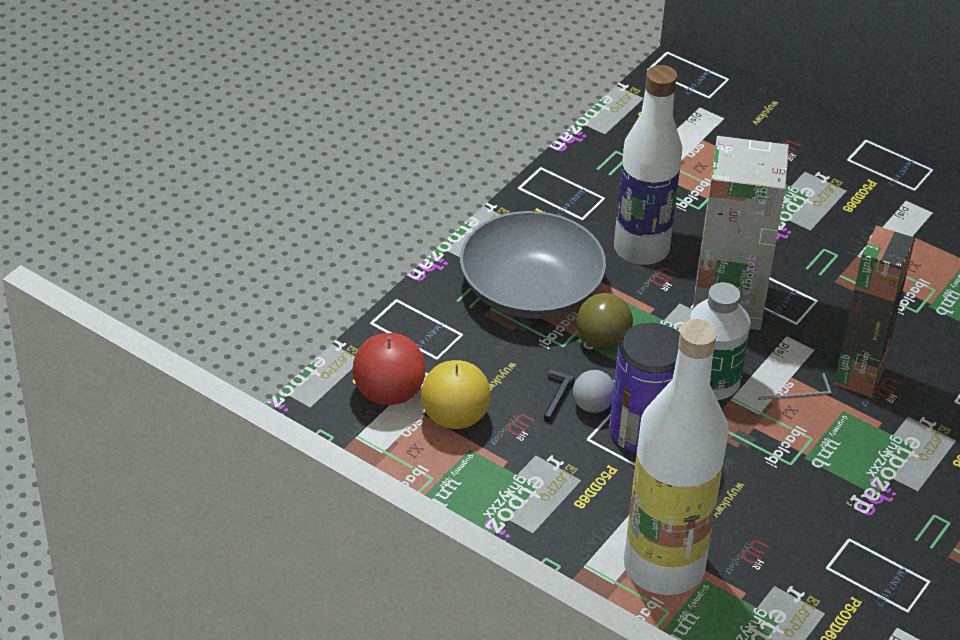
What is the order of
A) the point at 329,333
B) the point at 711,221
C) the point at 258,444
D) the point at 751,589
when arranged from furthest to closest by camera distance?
the point at 329,333 → the point at 711,221 → the point at 751,589 → the point at 258,444

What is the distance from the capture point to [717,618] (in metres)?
1.930

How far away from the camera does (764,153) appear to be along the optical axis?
2.098m

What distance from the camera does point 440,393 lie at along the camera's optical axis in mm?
2045

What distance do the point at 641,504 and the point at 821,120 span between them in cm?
72.8

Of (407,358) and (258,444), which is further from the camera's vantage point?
(407,358)

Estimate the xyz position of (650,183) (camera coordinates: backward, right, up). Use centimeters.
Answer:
(-218.3, 17.4, 14.0)

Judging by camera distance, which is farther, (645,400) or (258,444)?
(645,400)

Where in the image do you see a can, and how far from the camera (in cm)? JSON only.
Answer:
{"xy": [640, 377], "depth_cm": 199.3}

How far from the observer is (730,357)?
2085mm

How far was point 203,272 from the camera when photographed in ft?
11.284

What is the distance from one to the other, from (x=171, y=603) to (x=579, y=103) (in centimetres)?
210.5

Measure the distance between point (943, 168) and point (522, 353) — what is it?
1.860 feet

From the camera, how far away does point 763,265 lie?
2.134m

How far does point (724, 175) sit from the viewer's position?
2072 millimetres

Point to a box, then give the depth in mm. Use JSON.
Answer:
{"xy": [874, 310], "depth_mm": 2058}

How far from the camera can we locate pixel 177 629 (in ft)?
6.043

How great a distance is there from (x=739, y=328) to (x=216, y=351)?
1409 millimetres

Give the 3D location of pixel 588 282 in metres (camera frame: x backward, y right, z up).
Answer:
(-2.216, 0.113, 0.039)
